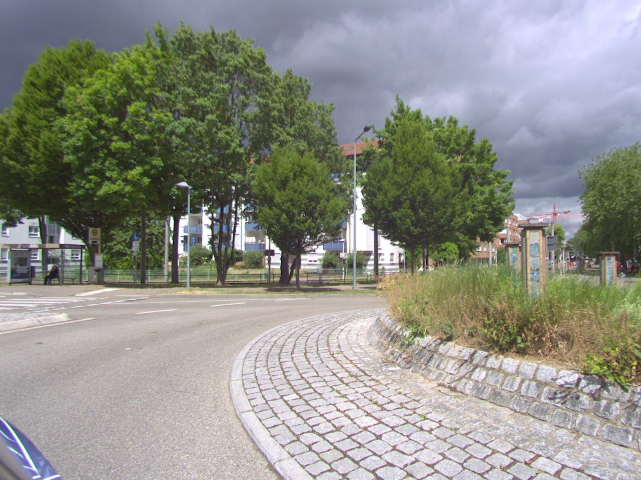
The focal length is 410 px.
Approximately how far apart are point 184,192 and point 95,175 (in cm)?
446

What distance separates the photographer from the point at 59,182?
2407cm

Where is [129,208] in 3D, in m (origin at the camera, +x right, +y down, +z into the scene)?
(-10.17, -1.63, 22.41)

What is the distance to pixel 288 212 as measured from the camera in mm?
18616

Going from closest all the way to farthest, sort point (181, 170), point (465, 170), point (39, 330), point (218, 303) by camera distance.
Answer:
point (39, 330)
point (218, 303)
point (181, 170)
point (465, 170)

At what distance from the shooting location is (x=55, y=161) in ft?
77.5

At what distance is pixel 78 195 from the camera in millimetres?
22008

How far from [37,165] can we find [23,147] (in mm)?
4624

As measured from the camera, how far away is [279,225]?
61.9ft

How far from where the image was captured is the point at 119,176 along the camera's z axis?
20814 millimetres

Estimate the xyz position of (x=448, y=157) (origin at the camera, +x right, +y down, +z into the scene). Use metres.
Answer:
(9.08, -5.68, 28.41)

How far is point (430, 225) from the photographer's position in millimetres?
21039

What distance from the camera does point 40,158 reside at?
72.4ft

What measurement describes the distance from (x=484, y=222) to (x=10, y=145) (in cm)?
2886

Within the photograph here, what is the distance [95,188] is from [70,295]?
532 centimetres

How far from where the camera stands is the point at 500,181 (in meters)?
32.7

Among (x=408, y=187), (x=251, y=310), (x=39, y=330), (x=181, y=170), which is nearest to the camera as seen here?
(x=39, y=330)

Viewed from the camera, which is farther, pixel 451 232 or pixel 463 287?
pixel 451 232

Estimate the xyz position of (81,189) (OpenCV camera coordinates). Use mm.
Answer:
(-12079, -2487, 21348)

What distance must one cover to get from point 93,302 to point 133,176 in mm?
6489

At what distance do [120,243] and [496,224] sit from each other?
3270cm

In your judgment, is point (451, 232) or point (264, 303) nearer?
point (264, 303)

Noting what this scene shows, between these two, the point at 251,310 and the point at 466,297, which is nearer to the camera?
the point at 466,297
